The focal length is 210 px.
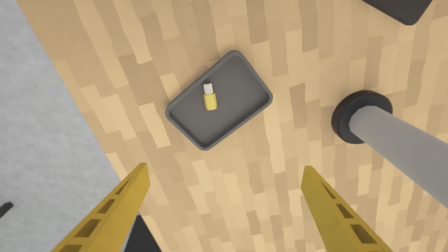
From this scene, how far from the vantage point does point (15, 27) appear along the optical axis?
107.0 cm

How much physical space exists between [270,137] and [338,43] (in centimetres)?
17.2

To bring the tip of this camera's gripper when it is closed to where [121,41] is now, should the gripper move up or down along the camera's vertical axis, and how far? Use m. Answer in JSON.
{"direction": "up", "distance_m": 0.138}

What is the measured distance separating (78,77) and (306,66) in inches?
12.88

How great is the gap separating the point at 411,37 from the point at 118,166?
496 millimetres

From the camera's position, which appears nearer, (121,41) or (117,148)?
(121,41)

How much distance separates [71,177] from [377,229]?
1.724 m

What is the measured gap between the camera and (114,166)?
372mm

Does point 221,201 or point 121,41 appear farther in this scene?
point 221,201

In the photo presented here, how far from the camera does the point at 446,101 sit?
0.358 metres

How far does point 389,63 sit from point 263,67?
0.192 m

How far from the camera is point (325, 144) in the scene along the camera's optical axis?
1.248 ft

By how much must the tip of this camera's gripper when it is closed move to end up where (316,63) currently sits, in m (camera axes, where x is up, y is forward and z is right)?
(0.118, 0.203, 0.136)

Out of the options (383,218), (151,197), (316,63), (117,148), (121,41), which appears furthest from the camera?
(383,218)

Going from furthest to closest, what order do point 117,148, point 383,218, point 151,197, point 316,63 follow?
point 383,218 → point 151,197 → point 117,148 → point 316,63

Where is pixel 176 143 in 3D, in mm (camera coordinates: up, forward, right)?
(-29, 360, -79)

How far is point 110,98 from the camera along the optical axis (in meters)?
0.320

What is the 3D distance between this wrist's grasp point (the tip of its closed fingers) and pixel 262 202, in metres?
0.352

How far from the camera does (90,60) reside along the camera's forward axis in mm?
294

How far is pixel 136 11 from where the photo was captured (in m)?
0.273

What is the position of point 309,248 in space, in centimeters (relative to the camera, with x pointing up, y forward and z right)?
(-28.8, 50.7, 20.2)

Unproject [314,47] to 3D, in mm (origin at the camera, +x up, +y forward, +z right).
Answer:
(112, 306, 129)

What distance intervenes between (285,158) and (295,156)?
0.018 m

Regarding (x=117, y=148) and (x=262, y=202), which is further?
(x=262, y=202)

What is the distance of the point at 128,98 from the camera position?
12.66 inches

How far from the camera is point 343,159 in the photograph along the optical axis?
398 millimetres

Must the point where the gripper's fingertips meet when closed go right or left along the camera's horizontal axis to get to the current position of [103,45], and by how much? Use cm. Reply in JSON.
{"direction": "left", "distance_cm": 16.2}
